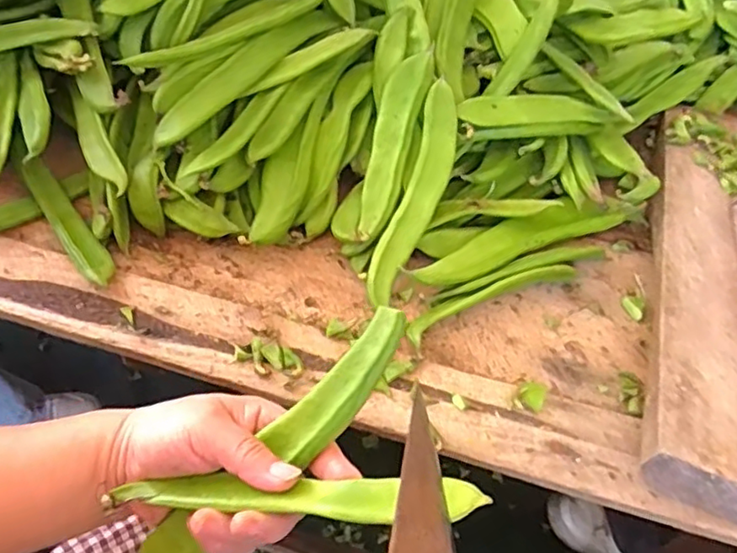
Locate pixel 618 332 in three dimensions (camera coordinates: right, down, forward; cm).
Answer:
(21.4, 4.8, 54.1)

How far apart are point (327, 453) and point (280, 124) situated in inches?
13.34

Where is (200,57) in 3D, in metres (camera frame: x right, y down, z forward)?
(-0.153, -0.200, 0.553)

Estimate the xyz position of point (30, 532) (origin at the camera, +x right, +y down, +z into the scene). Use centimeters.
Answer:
(-18.1, 13.7, 31.8)

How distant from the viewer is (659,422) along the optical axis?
1.400ft

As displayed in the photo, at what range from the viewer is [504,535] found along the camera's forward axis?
3.746ft

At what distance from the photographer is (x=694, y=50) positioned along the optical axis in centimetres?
76.0

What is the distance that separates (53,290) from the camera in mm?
488

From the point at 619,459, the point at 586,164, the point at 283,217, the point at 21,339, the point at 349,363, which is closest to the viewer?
the point at 349,363

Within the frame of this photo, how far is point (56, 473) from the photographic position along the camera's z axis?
0.32 m

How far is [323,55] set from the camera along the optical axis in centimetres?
58.9

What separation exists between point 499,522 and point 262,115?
91.3 centimetres

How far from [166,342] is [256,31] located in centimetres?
30.7

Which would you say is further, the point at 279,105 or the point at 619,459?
the point at 279,105

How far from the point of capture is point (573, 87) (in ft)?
2.21

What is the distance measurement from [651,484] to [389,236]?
0.27 m

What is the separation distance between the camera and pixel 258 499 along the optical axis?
0.994 ft

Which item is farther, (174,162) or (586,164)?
(586,164)

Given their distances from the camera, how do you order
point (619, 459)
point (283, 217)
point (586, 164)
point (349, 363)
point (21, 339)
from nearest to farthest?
point (349, 363) < point (619, 459) < point (283, 217) < point (586, 164) < point (21, 339)

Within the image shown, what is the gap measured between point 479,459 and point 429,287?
0.15 metres

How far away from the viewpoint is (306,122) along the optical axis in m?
0.58

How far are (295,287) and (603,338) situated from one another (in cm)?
26.7
